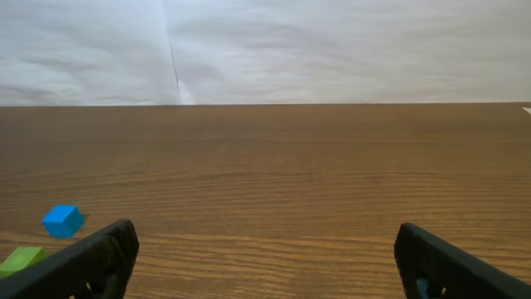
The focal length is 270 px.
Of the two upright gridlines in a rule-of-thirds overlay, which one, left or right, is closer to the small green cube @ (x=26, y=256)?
left
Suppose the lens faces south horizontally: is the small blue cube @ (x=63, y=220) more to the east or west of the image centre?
east
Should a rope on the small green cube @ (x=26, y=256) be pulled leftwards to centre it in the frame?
no
